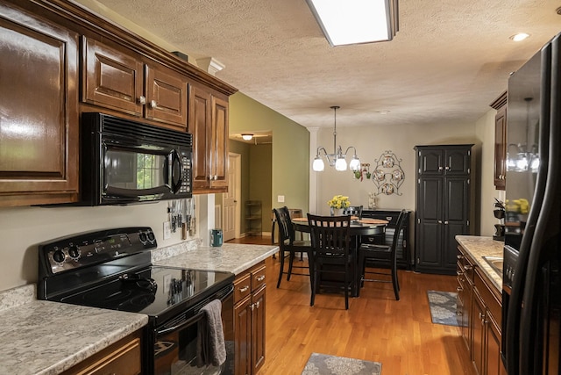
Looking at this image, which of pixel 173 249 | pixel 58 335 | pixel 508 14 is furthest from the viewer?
pixel 173 249

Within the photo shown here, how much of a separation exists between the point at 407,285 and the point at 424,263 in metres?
0.86

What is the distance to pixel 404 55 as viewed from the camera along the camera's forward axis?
2.83 m

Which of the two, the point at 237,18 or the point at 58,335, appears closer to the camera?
the point at 58,335

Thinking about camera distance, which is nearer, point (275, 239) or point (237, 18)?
point (237, 18)

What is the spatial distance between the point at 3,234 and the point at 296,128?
5778 millimetres

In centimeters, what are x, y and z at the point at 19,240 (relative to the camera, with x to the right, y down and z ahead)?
(-114, 23, 163)

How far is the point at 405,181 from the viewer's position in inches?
247

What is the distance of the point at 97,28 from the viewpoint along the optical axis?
1640 millimetres

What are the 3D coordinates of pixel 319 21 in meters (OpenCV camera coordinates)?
(0.21, -0.91, 2.04)

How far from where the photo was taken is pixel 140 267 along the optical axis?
2215 mm

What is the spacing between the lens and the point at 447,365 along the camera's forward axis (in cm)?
286

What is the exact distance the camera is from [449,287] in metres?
4.94

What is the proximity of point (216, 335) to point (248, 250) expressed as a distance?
0.94 meters

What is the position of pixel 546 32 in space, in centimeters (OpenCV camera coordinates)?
(167, -97, 234)

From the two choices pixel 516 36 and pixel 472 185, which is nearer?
pixel 516 36

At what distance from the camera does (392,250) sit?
4.41 meters

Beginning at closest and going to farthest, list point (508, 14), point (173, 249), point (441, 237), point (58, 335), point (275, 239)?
1. point (58, 335)
2. point (508, 14)
3. point (173, 249)
4. point (441, 237)
5. point (275, 239)

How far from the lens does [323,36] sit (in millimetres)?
2475

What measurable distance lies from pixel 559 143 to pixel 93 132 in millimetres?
1608

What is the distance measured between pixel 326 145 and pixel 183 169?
15.9ft

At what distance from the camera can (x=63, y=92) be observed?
4.92 ft

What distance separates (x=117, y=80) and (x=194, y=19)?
708 millimetres
